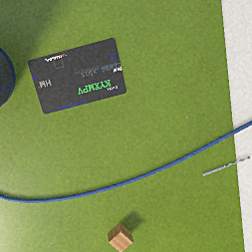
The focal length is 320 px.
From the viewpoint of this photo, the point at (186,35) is 312 mm away.
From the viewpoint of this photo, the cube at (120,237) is 334 mm away.
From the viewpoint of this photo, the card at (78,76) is 306 mm away.
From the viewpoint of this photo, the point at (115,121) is 323 mm away.
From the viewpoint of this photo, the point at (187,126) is 334 mm away.
